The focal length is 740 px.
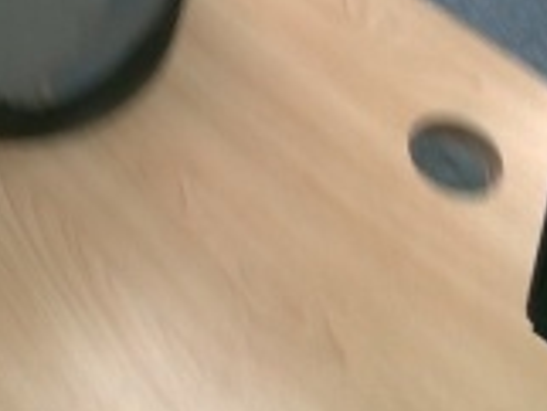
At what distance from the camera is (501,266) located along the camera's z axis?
39.2 cm

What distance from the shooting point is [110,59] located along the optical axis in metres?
0.350

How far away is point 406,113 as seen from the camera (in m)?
0.425

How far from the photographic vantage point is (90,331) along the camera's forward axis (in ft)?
1.069

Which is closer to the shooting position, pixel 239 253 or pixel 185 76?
pixel 239 253

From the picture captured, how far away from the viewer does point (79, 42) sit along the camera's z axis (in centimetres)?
32.1

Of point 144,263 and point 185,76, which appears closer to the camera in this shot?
point 144,263

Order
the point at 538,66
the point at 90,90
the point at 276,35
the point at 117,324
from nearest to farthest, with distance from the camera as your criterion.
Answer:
the point at 117,324
the point at 90,90
the point at 276,35
the point at 538,66

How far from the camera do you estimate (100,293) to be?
0.335 meters

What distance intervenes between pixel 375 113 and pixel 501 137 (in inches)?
2.65

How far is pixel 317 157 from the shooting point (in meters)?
0.398

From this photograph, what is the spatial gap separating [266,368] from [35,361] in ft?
0.331

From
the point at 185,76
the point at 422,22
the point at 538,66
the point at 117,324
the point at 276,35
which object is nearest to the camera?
the point at 117,324

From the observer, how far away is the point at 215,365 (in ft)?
1.095

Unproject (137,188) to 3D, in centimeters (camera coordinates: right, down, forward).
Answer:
(-6.7, -0.8, 36.5)

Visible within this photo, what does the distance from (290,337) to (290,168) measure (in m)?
0.090

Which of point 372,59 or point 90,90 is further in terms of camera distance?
point 372,59

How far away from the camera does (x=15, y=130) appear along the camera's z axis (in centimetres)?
35.3

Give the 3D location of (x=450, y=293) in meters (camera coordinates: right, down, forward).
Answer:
(0.079, 0.040, 0.378)

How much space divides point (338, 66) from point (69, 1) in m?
0.185

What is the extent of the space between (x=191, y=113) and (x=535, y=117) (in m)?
0.189

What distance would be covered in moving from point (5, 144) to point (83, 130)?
41mm

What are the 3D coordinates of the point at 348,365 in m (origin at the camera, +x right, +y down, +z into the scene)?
(0.030, 0.069, 0.349)
